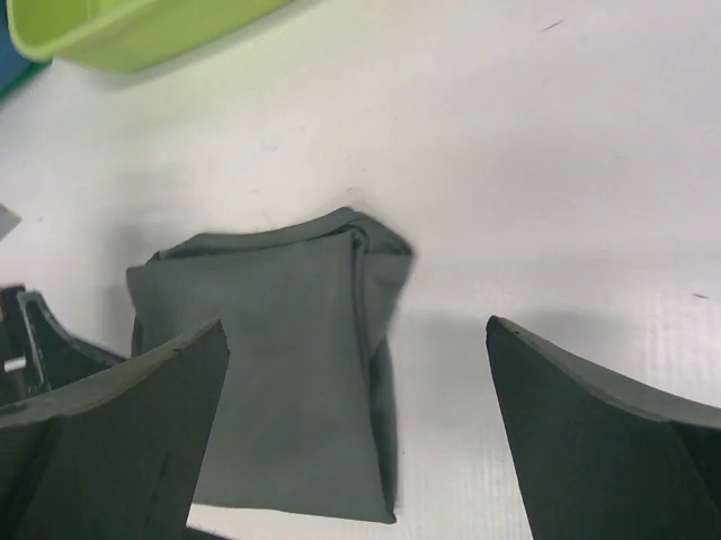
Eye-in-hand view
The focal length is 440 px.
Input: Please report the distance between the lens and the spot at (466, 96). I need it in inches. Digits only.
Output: 11.1
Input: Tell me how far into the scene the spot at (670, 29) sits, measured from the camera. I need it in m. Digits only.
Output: 0.236
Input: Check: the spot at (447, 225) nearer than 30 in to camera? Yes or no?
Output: yes
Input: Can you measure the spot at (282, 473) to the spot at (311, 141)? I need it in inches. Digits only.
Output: 9.5
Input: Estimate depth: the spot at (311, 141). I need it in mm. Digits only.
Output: 334
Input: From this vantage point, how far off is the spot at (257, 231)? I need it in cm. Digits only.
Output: 34.7
